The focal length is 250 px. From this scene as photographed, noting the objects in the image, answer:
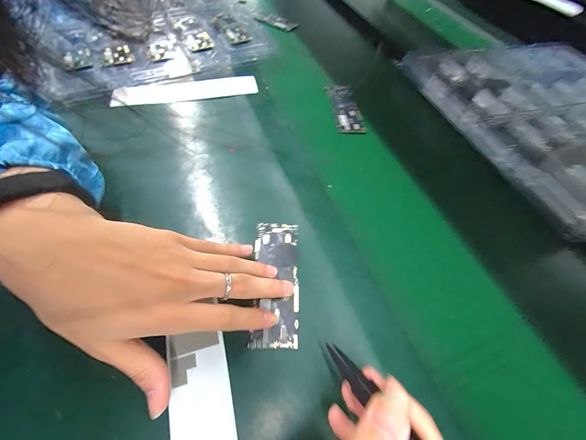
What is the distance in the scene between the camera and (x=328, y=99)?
0.423 metres

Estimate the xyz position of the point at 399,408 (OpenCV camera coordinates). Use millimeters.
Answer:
(50, 89, 117)

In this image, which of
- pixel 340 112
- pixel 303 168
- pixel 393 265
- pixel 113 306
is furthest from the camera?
pixel 340 112

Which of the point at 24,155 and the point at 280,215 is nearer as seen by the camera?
the point at 24,155

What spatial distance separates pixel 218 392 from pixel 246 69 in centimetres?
45.9

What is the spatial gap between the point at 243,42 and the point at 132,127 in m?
0.251

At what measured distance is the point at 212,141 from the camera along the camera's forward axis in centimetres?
36.7

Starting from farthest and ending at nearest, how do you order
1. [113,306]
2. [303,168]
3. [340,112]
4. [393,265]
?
[340,112] > [303,168] > [393,265] > [113,306]

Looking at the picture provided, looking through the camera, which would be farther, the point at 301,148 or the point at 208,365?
the point at 301,148

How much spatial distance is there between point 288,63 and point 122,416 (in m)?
0.534

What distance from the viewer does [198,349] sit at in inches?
8.30

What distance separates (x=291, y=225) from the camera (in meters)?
0.281

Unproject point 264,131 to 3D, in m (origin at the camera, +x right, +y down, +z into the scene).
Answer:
(-0.041, -0.127, 0.353)

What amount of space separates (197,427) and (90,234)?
0.533 ft

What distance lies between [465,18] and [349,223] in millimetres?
795

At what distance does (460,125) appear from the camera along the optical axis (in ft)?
1.311

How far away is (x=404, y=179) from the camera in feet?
1.118

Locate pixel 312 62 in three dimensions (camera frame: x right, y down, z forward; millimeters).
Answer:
(38, -303, 475)

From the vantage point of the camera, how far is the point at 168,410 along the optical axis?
0.189 metres

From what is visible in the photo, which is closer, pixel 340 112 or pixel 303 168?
pixel 303 168

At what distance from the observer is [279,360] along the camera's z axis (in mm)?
214

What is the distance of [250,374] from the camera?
206mm

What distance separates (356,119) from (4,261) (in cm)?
41.8
